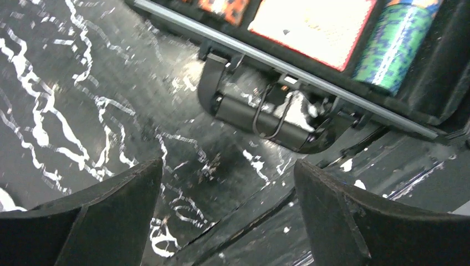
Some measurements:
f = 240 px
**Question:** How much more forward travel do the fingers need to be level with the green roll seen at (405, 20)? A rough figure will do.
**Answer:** Roughly 11cm ahead of the tips.

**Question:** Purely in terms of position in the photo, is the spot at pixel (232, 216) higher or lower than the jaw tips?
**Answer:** In the photo, the spot at pixel (232, 216) appears lower than the jaw tips.

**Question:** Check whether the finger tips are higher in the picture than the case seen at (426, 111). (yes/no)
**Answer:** No.

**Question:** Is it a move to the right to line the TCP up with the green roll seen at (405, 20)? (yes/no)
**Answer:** yes

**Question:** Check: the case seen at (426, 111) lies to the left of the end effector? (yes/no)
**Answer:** no

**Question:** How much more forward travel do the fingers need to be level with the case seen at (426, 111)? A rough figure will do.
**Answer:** Approx. 8cm.

